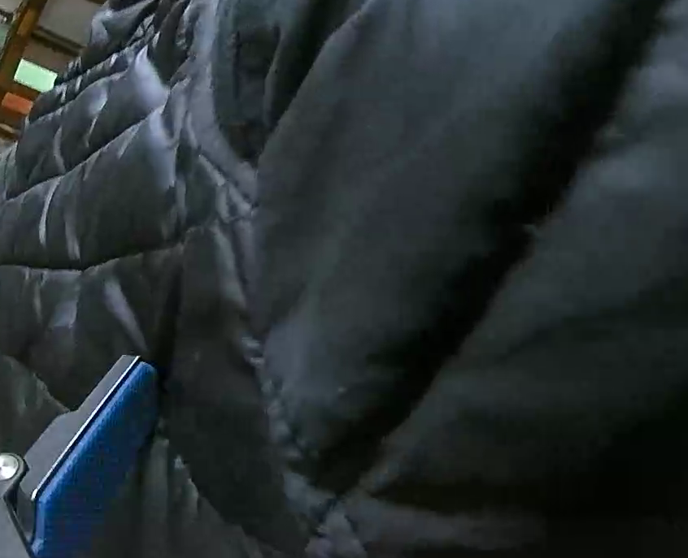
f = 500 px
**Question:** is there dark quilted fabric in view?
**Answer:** Yes, there is.

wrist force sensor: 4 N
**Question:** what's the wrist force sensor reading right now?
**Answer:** The wrist force sensor reads 4 N.

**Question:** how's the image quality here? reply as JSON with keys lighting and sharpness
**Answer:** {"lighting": "dim", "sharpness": "soft"}

**Question:** What distance is the spot at (x=619, y=44) from the camera at? [mm] No need to be exact. Write numbers in words.
**Answer:** Forty-seven millimetres

**Question:** Estimate depth: the spot at pixel (x=528, y=182). [mm] No need to be exact. Write numbers in words.
**Answer:** Fifty-six millimetres

**Question:** The spot at pixel (x=528, y=182) and the spot at (x=433, y=332): distance? [mm] No need to be exact. Write numbers in words.
**Answer:** Twenty-three millimetres

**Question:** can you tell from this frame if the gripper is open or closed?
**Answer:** No, only one blue-padded finger is in view, so I can't tell whether it's open or closed.

**Question:** What is the depth value of the spot at (x=472, y=270)? [mm] No need to be exact. Write numbers in words.
**Answer:** Sixty-two millimetres

